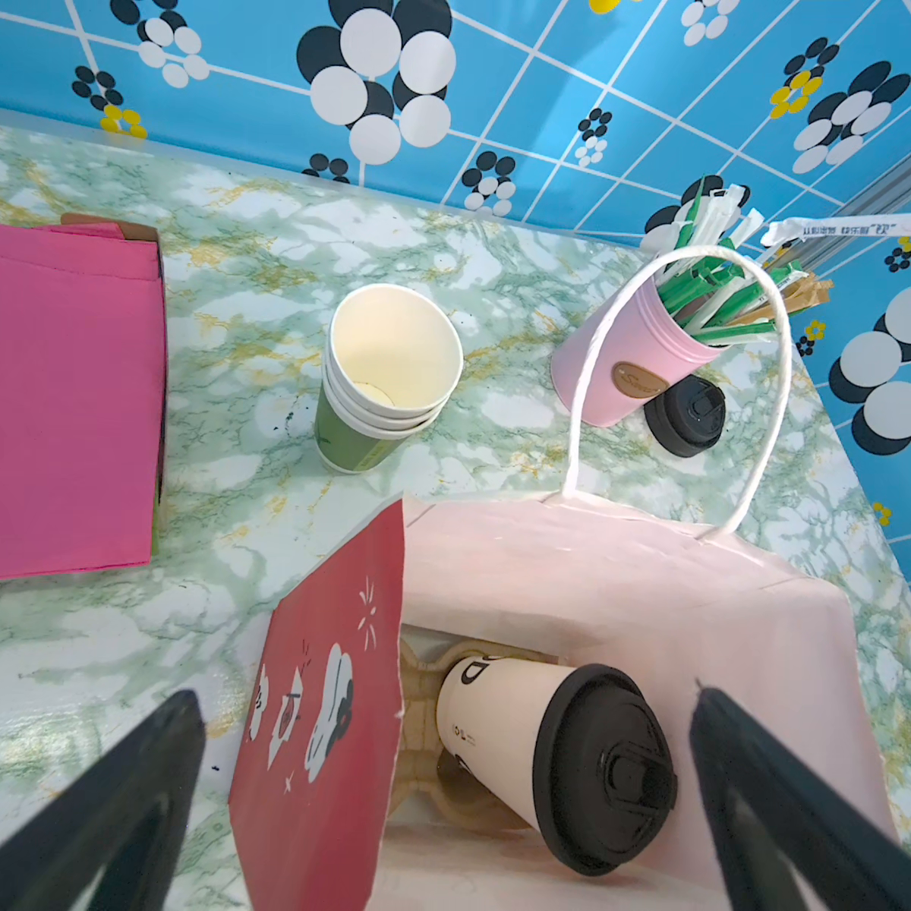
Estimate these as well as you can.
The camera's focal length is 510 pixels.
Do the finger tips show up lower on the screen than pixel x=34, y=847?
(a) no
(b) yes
(a) no
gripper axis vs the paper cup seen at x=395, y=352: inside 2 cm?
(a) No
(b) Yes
(a) No
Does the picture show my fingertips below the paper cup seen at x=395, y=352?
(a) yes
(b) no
(a) yes
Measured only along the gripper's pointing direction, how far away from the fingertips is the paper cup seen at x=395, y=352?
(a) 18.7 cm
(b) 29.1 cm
(b) 29.1 cm
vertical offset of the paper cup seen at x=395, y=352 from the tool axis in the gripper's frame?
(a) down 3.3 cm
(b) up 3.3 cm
(a) down 3.3 cm
